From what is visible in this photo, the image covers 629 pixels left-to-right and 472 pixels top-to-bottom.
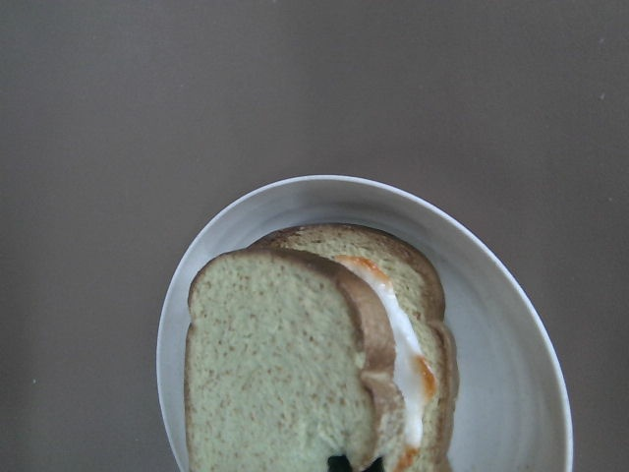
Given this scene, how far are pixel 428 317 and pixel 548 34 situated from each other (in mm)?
122

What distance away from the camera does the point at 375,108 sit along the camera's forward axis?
0.700 ft

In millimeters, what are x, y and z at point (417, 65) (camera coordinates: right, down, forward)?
(45, -76, 203)

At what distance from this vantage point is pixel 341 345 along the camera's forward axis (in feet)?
0.516

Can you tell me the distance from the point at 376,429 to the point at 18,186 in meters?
0.347

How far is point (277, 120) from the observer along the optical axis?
240 mm

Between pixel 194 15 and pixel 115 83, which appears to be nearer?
pixel 194 15

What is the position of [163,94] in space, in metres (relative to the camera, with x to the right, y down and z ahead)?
(-0.093, -0.086, 0.279)

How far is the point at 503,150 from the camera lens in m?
0.188

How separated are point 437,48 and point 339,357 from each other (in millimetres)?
138

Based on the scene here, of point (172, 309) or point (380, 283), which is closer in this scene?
point (380, 283)

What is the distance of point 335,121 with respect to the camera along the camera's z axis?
0.224 metres

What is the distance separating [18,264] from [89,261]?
0.093 meters

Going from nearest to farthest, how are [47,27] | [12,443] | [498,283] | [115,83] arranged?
[498,283] → [115,83] → [47,27] → [12,443]

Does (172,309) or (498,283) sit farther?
(172,309)

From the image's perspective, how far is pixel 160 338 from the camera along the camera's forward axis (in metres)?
0.253

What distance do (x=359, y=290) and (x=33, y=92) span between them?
32.0 centimetres

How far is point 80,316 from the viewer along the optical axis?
331 mm

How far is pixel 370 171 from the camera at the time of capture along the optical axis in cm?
21.6

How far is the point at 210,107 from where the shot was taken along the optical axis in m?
0.261

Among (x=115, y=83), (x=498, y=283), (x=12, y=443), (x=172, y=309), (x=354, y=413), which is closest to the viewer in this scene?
(x=354, y=413)

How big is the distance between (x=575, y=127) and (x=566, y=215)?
1.35 inches

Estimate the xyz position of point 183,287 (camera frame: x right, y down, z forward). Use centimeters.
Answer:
(-7.1, 2.9, 24.5)
